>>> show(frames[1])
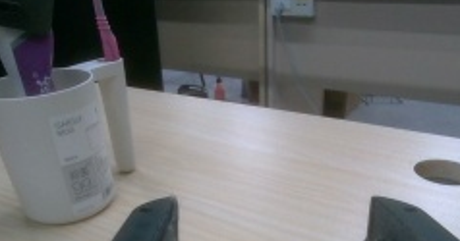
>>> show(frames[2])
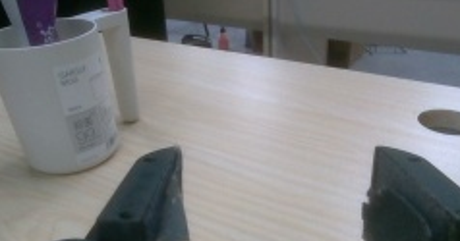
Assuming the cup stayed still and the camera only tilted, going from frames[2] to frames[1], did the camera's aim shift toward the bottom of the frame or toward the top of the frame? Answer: toward the top of the frame
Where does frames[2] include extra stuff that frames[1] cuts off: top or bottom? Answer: bottom
